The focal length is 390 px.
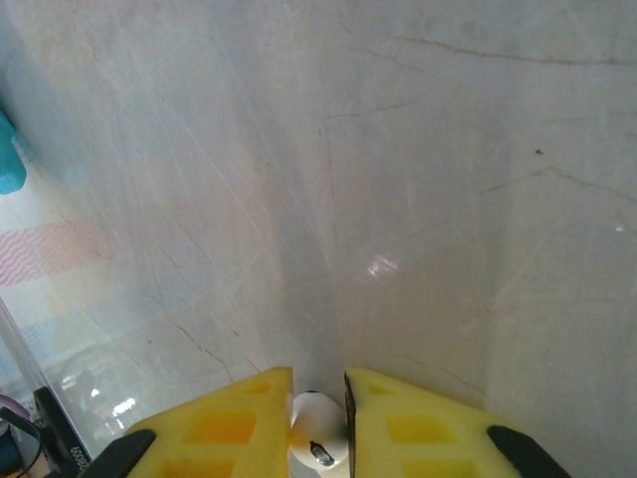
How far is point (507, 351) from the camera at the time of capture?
0.220 feet

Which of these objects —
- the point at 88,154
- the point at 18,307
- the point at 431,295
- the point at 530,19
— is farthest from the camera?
the point at 18,307

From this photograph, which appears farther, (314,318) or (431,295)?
(314,318)

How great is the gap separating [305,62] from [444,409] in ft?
0.23

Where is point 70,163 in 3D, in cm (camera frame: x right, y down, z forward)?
(-11.2, -3.5, 17.8)

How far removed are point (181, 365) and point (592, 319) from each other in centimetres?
14.1

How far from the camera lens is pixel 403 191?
0.07 m

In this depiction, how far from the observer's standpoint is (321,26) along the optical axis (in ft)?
0.24

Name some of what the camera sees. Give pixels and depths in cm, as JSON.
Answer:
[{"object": "small white earbud", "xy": [317, 443], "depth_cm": 9.2}]

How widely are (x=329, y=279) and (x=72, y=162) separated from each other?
0.15 metres

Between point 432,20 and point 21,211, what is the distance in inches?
11.36

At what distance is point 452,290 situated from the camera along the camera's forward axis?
7.1cm

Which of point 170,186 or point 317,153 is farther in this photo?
point 170,186

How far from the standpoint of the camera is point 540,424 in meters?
0.07

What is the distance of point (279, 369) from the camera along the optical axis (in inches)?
3.40

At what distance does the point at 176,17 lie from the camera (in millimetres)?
102

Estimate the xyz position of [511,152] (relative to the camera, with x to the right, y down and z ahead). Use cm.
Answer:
(3.0, -1.3, 5.9)

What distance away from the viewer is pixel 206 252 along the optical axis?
0.398 feet
